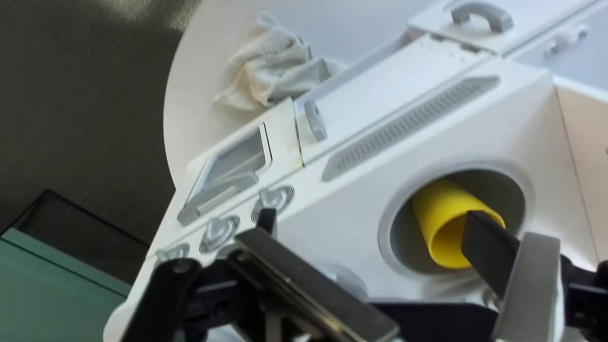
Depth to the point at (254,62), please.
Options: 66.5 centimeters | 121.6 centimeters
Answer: 66.5 centimeters
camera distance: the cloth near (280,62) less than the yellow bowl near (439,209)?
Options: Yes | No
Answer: No
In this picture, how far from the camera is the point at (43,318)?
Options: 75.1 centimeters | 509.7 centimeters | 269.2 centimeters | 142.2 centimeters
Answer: 142.2 centimeters
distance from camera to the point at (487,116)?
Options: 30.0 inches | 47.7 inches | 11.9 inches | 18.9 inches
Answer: 11.9 inches
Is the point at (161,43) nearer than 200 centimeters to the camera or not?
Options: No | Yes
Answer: Yes
